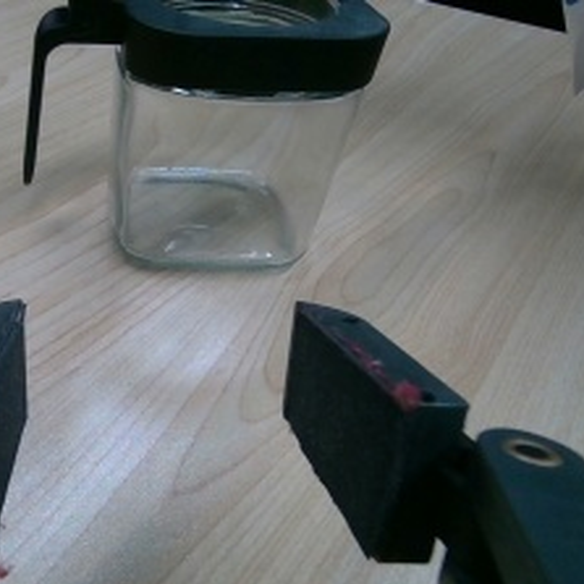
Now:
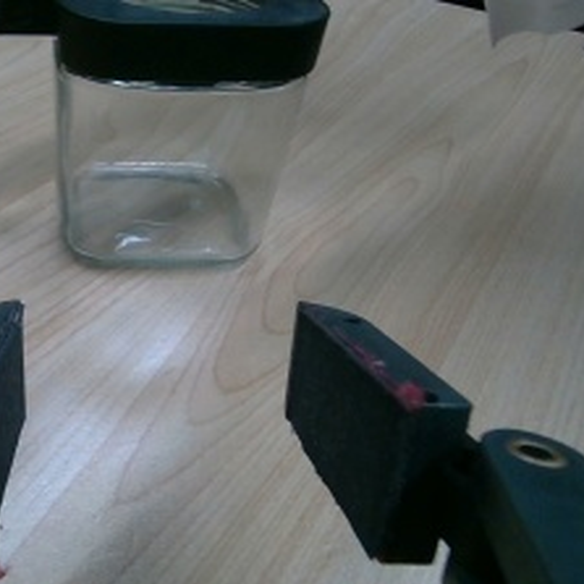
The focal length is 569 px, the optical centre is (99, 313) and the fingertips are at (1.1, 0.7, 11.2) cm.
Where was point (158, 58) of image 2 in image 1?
[219, 68]
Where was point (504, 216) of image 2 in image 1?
[549, 227]
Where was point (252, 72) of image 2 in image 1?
[310, 83]
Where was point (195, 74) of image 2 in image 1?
[254, 84]
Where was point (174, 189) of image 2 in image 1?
[221, 195]
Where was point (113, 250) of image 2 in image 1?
[163, 252]
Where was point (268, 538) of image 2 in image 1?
[322, 531]
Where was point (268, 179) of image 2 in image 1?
[314, 187]
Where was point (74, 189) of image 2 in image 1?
[128, 192]
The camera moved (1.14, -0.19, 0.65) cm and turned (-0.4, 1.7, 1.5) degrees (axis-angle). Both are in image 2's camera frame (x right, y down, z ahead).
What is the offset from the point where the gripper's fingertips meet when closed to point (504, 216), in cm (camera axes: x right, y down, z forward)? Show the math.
In image 1: (549, 227)
Lens distortion: small
Corrected for the turn = (549, 227) rotated by (0.4, -1.7, -1.5) degrees = (520, 214)
Shift in x = 520 - 504 = 16 px
Pixels from centre = 520 - 99 = 421 px
Depth = (focal length · move right - pixels from centre · move ahead) / shift = (569 · 1.14 - 421 · 0.65) / 16 = (648.66 - 273.65) / 16 = 375.01 / 16 = 23.4 cm
Right of the camera ≈ 16.8 cm
Down from the camera ≈ -4.1 cm
From the fingertips = (right, down, depth) - fingertips = (16.8, -4.1, 23.4) - (1.1, 0.7, 11.2) = (15.7, -4.8, 12.2) cm
Between the fingers? no
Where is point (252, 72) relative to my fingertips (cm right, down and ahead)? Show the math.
In image 1: (310, 83)
Lens distortion: small
Corrected for the turn = (310, 83) rotated by (0.4, -1.7, -1.5) degrees = (286, 76)
Shift in x = 286 - 252 = 34 px
Pixels from centre = 286 - 99 = 187 px
Depth = (focal length · move right - pixels from centre · move ahead) / shift = (569 · 1.14 - 187 · 0.65) / 34 = (648.66 - 121.55) / 34 = 527.11 / 34 = 15.5 cm
Right of the camera = (x - centre x) · depth / focal length = (252 - 99) · 15.5 / 569 = 4.2 cm
Down from the camera = (y - centre y) · depth / focal length = (72 - 313) · 15.5 / 569 = -6.6 cm
From the fingertips = (right, down, depth) - fingertips = (4.2, -6.6, 15.5) - (1.1, 0.7, 11.2) = (3.1, -7.3, 4.3) cm
Between the fingers? no
